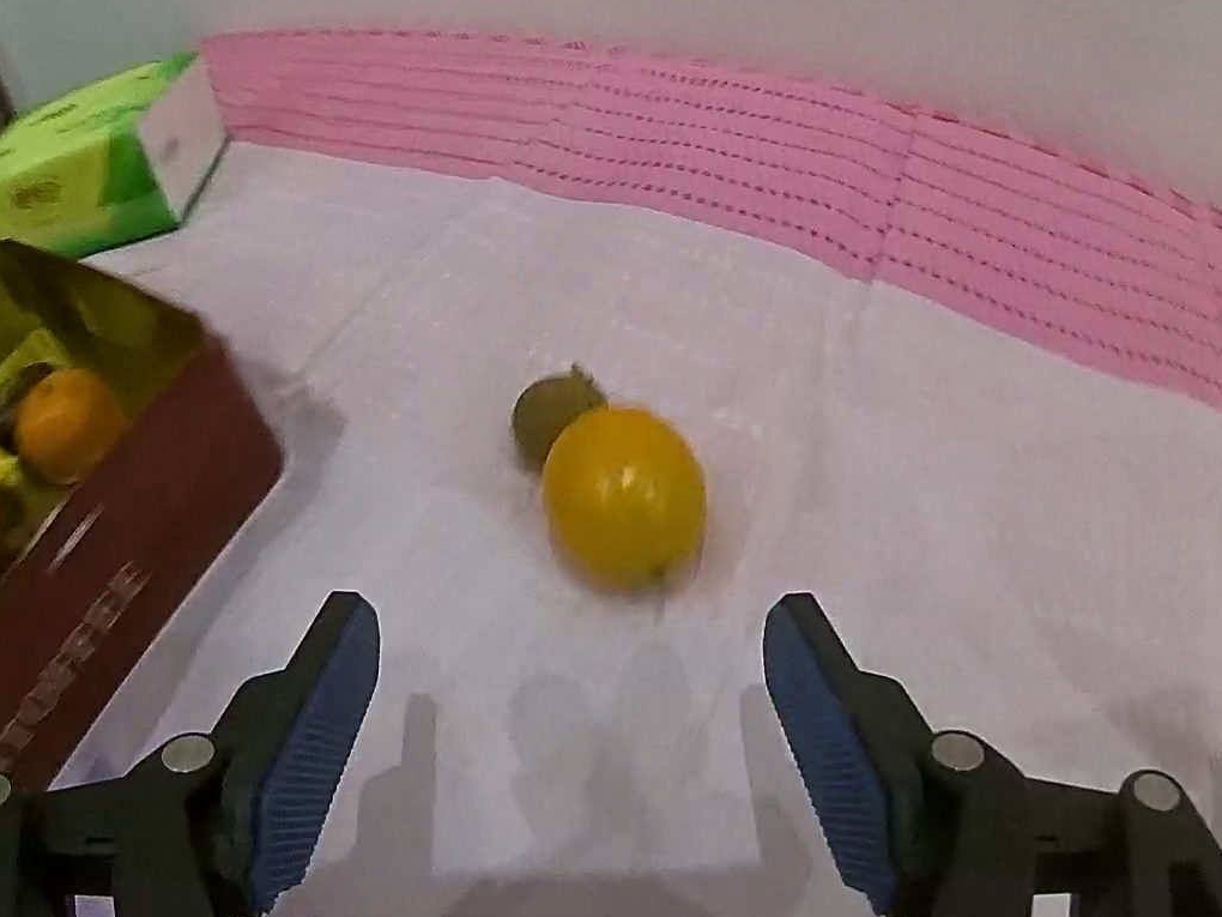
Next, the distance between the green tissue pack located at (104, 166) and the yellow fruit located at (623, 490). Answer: 10.7 in
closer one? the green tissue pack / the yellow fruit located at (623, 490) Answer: The yellow fruit is the nearer one.
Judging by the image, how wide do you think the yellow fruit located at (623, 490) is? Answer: 1.3 in or so.
